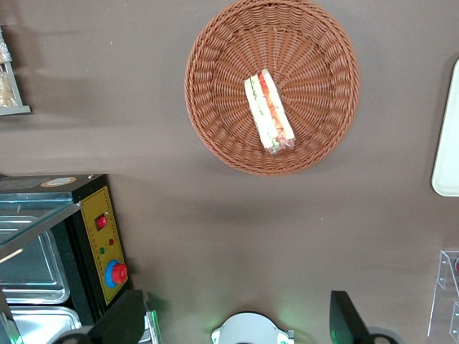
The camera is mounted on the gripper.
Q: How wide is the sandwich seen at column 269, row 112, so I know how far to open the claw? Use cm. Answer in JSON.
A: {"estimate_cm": 5.1}
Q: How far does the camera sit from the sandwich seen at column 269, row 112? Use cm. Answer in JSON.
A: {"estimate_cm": 50.2}
